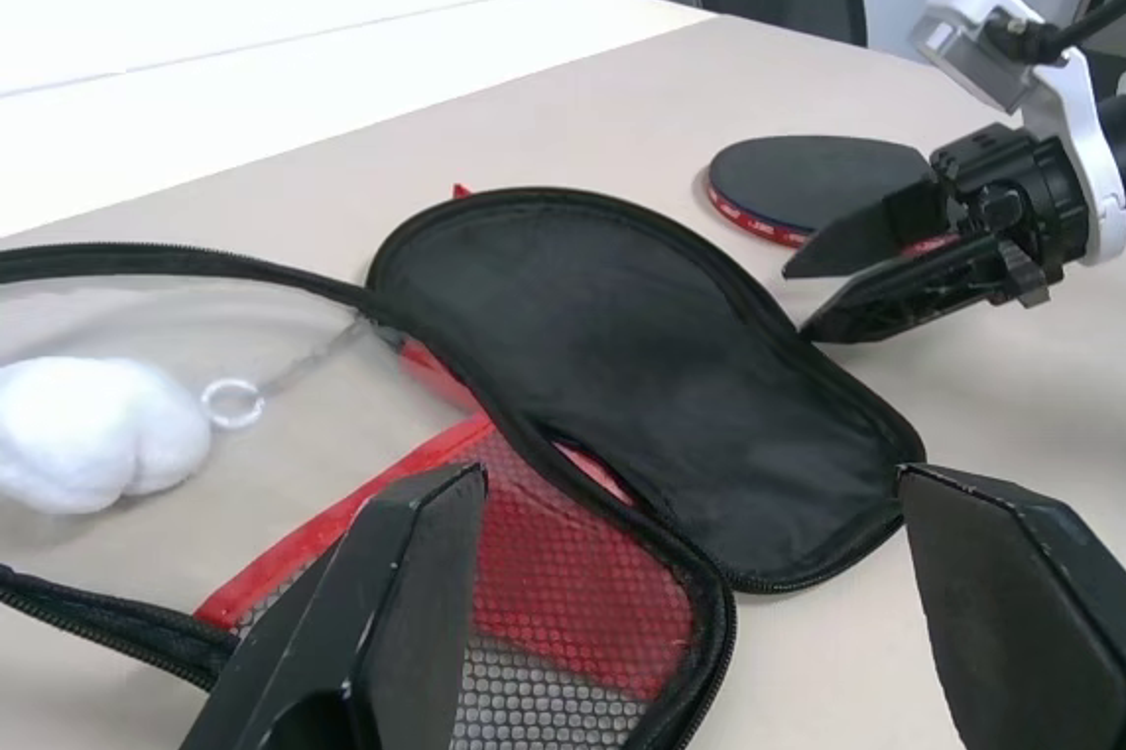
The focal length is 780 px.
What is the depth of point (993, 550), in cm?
7.9
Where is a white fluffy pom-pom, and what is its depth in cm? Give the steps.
Pixel: (93, 430)
Edge pixels: (105, 361), (105, 506)
Apparent size = 506 - 361 = 145 px
Real size ≈ 4.5 cm
Depth = focal length * real size / apparent size = 780 * 4.5 / 145 = 24.2 cm
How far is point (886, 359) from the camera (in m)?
0.354
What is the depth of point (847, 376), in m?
0.325
